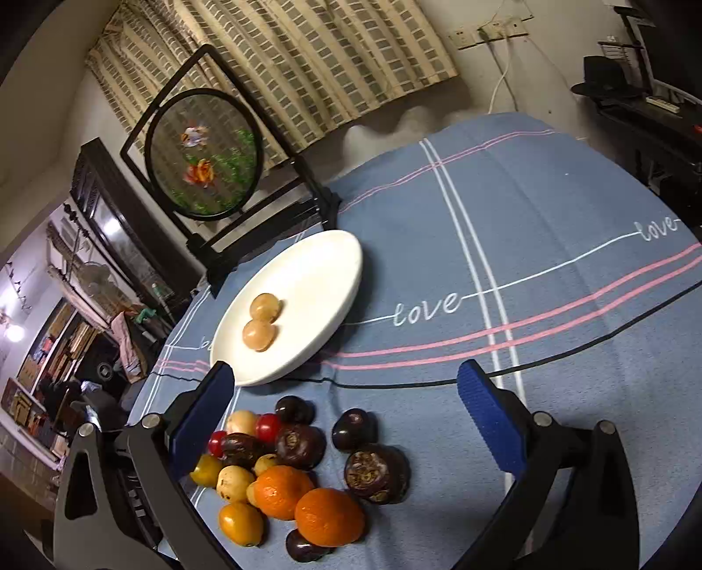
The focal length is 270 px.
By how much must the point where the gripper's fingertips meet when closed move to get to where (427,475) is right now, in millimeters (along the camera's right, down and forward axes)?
(49, 83, 5)

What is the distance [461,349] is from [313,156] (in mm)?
1104

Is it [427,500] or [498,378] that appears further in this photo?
[498,378]

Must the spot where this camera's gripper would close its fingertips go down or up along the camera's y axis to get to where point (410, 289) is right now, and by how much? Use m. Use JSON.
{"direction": "up", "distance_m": 0.033}

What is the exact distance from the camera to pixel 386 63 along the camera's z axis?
64.4 centimetres

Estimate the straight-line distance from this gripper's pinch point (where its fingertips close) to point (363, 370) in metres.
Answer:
0.106

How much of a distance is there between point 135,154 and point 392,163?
151.5cm

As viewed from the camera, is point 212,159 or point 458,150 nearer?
point 458,150

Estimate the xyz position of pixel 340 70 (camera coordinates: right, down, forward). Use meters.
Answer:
(-0.027, -0.768, 0.732)

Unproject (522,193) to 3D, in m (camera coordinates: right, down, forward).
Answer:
(0.196, -0.104, 0.242)

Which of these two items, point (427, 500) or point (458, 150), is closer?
point (427, 500)

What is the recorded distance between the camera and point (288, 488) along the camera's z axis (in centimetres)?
14.3

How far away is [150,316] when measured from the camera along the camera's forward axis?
164.1 cm

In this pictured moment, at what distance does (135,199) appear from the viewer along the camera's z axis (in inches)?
49.71

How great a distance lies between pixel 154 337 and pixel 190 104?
2.984m

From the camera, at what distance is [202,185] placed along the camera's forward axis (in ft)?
1.616

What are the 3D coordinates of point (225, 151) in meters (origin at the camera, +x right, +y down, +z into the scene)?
(-0.242, -0.266, 0.446)

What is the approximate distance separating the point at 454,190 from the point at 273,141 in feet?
2.746

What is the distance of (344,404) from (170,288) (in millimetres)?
1744

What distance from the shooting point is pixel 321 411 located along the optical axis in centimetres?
22.0

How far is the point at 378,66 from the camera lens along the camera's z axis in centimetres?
72.5

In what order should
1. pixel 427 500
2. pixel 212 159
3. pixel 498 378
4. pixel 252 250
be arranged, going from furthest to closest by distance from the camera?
1. pixel 252 250
2. pixel 212 159
3. pixel 498 378
4. pixel 427 500

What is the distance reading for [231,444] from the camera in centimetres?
19.1

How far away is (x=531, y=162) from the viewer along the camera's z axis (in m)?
0.266

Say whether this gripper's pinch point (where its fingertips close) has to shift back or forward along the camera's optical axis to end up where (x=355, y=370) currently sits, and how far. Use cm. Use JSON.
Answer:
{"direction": "forward", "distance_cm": 10.4}

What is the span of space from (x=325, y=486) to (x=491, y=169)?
40.2cm

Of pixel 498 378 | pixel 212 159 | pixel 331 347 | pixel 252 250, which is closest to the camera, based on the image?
pixel 498 378
